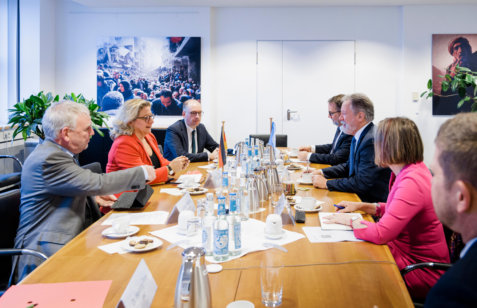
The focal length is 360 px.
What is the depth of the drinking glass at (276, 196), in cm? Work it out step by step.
Endpoints: (274, 184), (275, 205)
Physical span ≈ 13.8 cm
Span in pixels = √((275 − 274)² + (205 − 184)²) = 21 px
Distance = focal length × physical span / span in pixels = 360 × 13.8 / 21 = 236.6 cm
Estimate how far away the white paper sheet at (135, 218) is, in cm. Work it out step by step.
Endpoints: (107, 218), (167, 217)
Physical span ≈ 32.1 cm
Span in pixels = √((167 − 107)² + (218 − 217)²) = 60 px
Distance = focal length × physical span / span in pixels = 360 × 32.1 / 60 = 192.6 cm
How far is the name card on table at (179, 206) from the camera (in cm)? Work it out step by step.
Endpoints: (190, 196), (165, 224)
Physical span ≈ 18.8 cm
Span in pixels = √((190 − 165)² + (224 − 196)²) = 38 px
Distance = focal length × physical span / span in pixels = 360 × 18.8 / 38 = 178.1 cm
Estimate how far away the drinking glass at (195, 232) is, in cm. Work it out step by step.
Endpoints: (194, 216), (194, 246)
Physical span ≈ 12.8 cm
Span in pixels = 246 − 216 = 30 px
Distance = focal length × physical span / span in pixels = 360 × 12.8 / 30 = 153.6 cm
